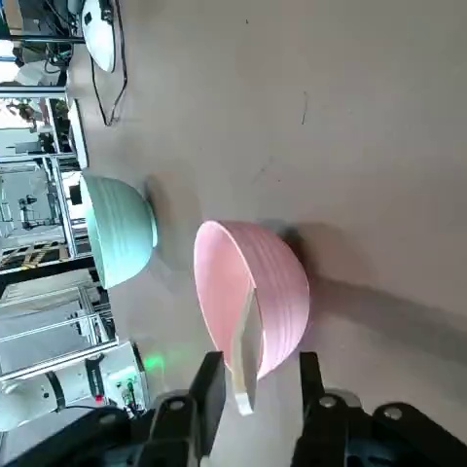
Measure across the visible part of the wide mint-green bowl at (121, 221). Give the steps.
True size ~ 16.3 cm
Edge pixels: (112, 179), (131, 277)
Size in the image = sqrt((131 - 112)**2 + (277 - 179)**2) = 100 px
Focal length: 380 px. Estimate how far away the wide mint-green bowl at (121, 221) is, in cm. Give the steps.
Depth = focal length * true size / size in the image = 380 * 16.3 / 100 = 61.9 cm
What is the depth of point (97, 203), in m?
0.565
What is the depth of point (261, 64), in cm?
27.8
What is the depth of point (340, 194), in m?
0.231
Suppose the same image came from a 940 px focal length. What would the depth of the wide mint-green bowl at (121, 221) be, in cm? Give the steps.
Depth = focal length * true size / size in the image = 940 * 16.3 / 100 = 153.2 cm
